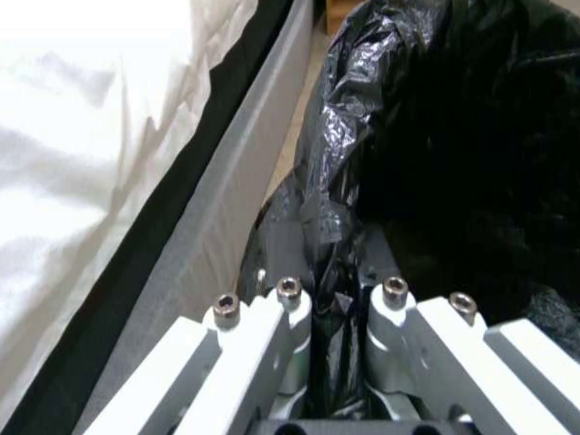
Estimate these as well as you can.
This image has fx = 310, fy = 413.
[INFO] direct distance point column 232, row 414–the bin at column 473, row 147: 17.3 cm.
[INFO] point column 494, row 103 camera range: 16.1 cm.
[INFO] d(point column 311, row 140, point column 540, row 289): 16.3 cm.
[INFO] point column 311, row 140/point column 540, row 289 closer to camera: Point column 311, row 140.
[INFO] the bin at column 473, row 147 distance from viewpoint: 17.7 cm.
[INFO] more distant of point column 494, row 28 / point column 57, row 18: Point column 57, row 18.
